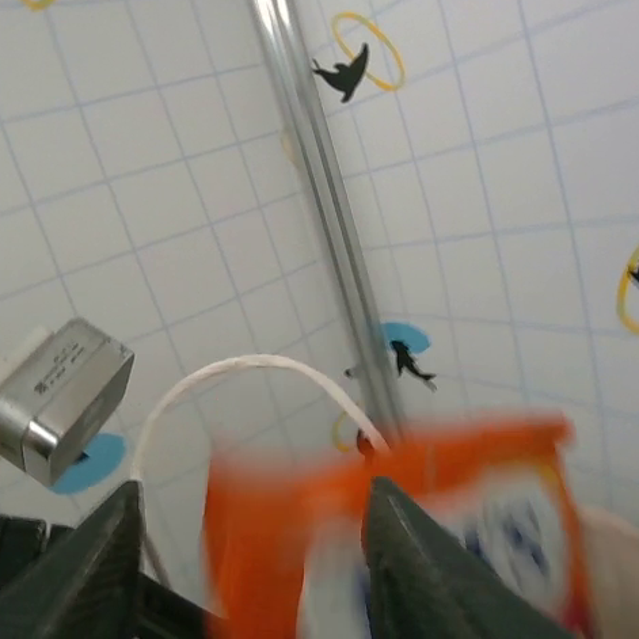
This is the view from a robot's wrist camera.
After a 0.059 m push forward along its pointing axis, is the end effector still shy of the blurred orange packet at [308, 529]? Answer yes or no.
No.

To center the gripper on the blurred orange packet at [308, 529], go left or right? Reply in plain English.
To center on the blurred orange packet at [308, 529], the arm must translate right.

